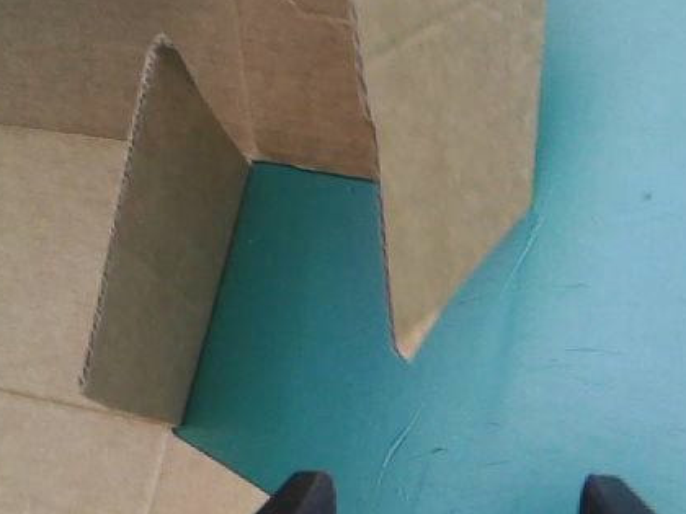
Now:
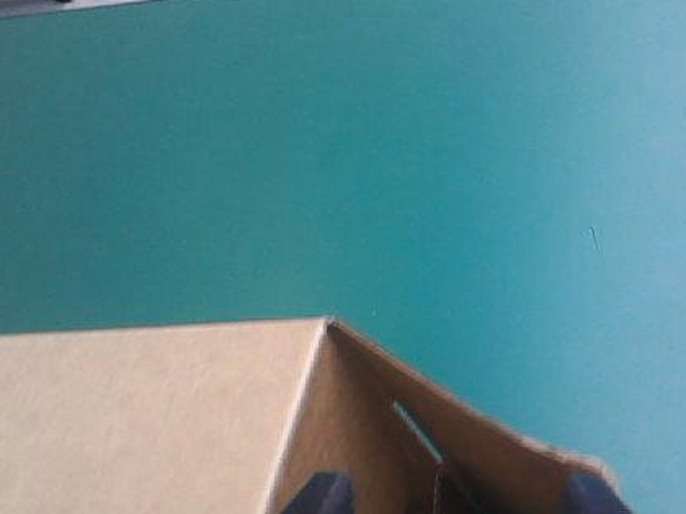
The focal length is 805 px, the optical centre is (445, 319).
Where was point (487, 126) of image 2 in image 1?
out of view
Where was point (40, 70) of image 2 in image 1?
out of view
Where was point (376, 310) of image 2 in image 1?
out of view
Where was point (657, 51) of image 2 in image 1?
out of view
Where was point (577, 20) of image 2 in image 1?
out of view
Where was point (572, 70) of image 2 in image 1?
out of view
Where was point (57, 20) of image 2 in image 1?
out of view
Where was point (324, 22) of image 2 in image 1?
out of view
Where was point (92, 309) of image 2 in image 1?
out of view
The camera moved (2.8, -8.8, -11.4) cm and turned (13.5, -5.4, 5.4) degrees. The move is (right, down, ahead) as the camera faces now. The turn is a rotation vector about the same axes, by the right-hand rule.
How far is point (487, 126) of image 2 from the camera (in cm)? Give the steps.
Same point in image 1: out of view, so can't triangulate
Depth by eye ≈ 49.9 cm
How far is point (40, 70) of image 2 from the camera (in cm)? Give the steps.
Same point in image 1: out of view, so can't triangulate
Depth by eye ≈ 64.6 cm
